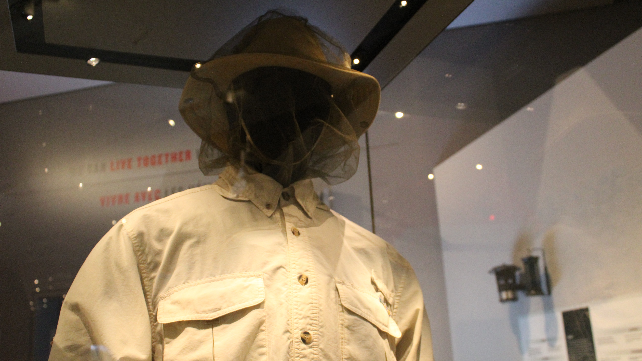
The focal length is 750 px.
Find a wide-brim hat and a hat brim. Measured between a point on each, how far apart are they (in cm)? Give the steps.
Wide-brim hat: pixel (278, 53), depth ≈ 127.1 cm
Hat brim: pixel (323, 70), depth ≈ 130.7 cm
Offset across the image ≈ 8.0 cm
Depth offset = 130.7 − 127.1 = 3.6 cm
Distance = √(offset across the image² + depth offset²) = √(8.0² + 3.6²) = 8.8 cm
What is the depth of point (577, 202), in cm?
160.7
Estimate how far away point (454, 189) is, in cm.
172.5
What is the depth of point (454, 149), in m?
1.727
